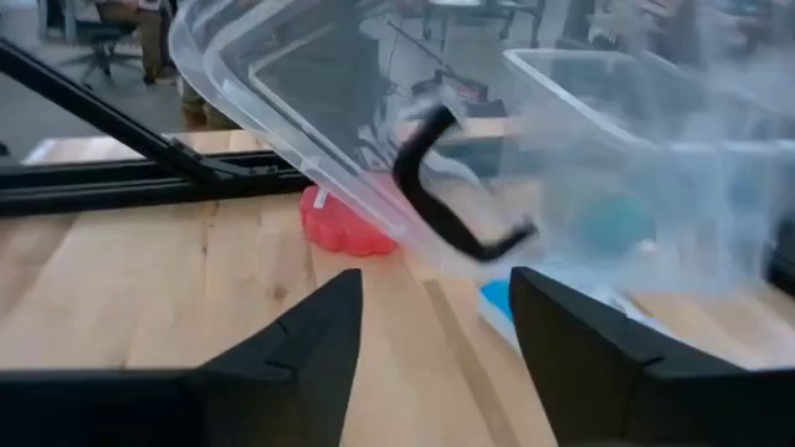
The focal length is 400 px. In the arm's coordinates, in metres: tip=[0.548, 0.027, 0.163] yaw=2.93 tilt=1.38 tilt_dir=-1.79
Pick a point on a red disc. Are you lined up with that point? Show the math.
Red disc: pixel (348, 226)
Spot straight below the gripper: below the picture
Error right in the picture ~ -0.052 m
Error up in the picture ~ 0.235 m
Picture right, in the arm's axes = (cos(yaw), sin(yaw)) = (cos(2.93), sin(2.93)) = (-0.978, 0.210)
Picture up, in the arm's axes = (-sin(yaw), cos(yaw)) = (-0.210, -0.978)
Move = error right * picture right + error up * picture up = -0.052 * (-0.978, 0.210) + 0.235 * (-0.210, -0.978) = (0.002, -0.241) m
Goal = tip + move = (0.548, 0.027) + (0.002, -0.241) = (0.550, -0.214) m
Distance to move = sqrt(0.002**2 + (-0.241)**2) = 0.241 m
Lined up (within 0.02 m)? 0.241 >= 0.02, so no
